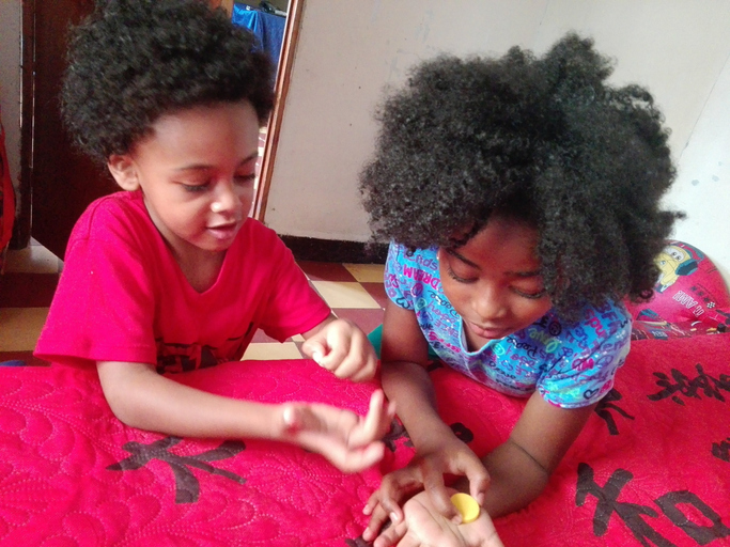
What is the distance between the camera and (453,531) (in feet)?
1.88

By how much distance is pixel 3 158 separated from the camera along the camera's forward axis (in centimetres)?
136

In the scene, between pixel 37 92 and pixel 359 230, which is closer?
pixel 37 92

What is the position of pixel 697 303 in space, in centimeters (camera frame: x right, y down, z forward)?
(105, 10, 164)

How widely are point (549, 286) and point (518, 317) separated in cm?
7

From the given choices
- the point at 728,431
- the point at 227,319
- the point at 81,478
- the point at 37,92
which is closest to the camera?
the point at 81,478

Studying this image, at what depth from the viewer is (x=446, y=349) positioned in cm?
87

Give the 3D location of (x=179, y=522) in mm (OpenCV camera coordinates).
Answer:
(-178, 239, 497)

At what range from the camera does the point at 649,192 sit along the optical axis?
0.58 meters

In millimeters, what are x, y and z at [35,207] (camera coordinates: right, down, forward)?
(-1049, -209, 1649)

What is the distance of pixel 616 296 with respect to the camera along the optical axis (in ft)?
2.13

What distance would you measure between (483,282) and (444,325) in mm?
227

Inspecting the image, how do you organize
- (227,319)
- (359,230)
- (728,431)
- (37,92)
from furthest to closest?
1. (359,230)
2. (37,92)
3. (728,431)
4. (227,319)

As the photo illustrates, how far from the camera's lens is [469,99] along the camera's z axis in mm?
572

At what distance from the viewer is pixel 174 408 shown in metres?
0.59

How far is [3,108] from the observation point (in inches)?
61.2

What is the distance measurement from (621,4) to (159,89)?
1.98 meters

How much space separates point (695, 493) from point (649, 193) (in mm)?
491

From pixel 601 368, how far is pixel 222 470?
0.50m

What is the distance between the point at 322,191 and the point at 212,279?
4.63 ft

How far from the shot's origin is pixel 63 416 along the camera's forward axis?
0.58 m

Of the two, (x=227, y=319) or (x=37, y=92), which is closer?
(x=227, y=319)

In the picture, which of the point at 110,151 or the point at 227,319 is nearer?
the point at 110,151
